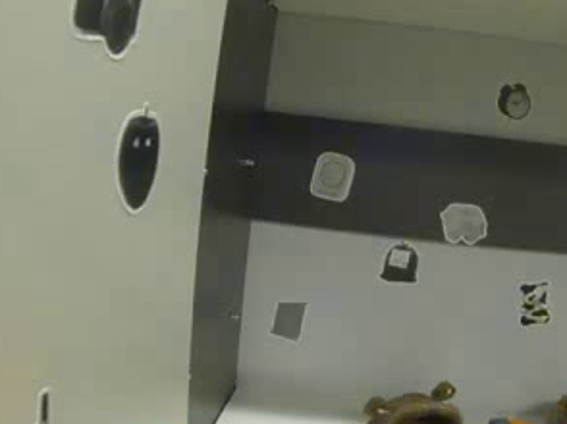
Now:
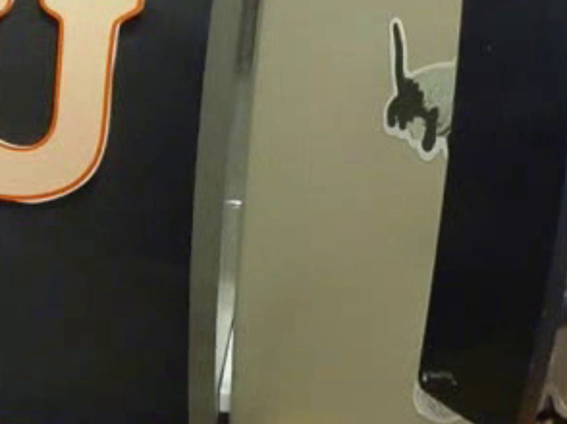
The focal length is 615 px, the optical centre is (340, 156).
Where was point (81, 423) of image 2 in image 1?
out of view
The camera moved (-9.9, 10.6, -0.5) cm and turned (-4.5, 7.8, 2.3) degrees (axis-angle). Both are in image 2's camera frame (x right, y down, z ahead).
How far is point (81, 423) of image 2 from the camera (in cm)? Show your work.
In image 1: out of view, so can't triangulate
Depth by eye ≈ 75.7 cm
